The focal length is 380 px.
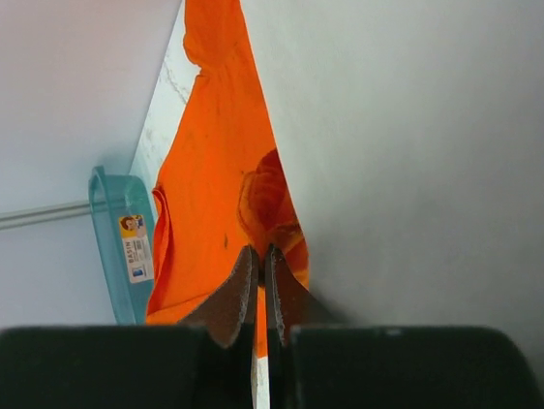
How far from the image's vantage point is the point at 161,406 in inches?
1.16

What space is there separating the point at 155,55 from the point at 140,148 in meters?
0.240

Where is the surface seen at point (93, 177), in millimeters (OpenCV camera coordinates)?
(-384, -57, 806)

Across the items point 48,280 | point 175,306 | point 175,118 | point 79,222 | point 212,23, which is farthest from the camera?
point 79,222

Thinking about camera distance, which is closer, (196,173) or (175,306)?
(196,173)

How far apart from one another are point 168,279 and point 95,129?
11.63 inches

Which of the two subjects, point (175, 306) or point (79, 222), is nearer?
point (175, 306)

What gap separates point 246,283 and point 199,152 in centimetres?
40.8

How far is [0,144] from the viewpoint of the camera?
0.609 meters

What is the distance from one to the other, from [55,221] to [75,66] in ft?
1.681

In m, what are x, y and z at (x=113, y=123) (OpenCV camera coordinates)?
(-0.281, -0.144, 0.666)

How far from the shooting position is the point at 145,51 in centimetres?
53.3

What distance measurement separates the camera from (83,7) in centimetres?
43.2

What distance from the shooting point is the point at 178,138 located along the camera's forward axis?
0.543 metres

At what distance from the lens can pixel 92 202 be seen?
894 mm

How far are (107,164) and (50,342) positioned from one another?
0.835 metres

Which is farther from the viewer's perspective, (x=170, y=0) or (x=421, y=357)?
(x=170, y=0)

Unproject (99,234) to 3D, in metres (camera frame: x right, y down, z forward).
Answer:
(-0.418, 0.071, 0.909)

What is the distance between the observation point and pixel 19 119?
569 millimetres

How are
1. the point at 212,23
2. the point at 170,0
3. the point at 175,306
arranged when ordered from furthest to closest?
the point at 175,306
the point at 170,0
the point at 212,23

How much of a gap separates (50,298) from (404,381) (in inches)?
38.07

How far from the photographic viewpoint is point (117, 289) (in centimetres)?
87.5

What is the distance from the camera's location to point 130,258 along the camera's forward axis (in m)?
0.687
